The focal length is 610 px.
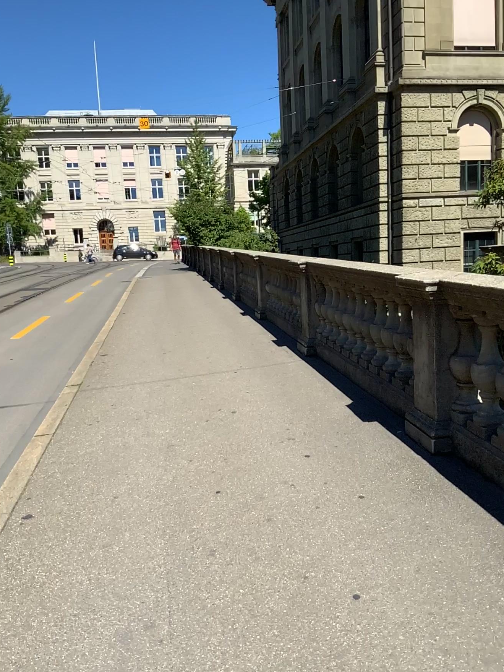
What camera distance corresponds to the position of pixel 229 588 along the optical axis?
2.44 metres

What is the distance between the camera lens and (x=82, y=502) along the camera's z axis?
3341mm

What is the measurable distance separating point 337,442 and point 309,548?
1.30 m

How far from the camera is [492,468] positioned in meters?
3.16

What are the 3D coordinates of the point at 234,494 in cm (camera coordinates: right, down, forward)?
(-9, 85, 330)

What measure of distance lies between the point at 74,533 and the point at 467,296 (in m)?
2.34

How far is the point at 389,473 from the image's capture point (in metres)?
3.39

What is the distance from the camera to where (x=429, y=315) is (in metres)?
3.70

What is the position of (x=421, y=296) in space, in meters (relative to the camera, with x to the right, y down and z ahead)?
(1.03, -0.24, 3.72)

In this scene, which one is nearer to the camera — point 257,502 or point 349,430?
point 257,502

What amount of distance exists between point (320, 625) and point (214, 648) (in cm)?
38

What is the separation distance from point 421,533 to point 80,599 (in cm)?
149

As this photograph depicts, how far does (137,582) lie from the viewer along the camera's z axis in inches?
99.7

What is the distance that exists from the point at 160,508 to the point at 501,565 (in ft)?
5.48

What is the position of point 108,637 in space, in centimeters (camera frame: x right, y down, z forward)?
(-51, 108, 219)

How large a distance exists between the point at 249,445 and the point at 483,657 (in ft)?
7.09

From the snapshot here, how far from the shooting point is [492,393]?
3.30 m

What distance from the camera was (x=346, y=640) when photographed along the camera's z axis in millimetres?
2080

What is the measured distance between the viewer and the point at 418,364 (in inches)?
151
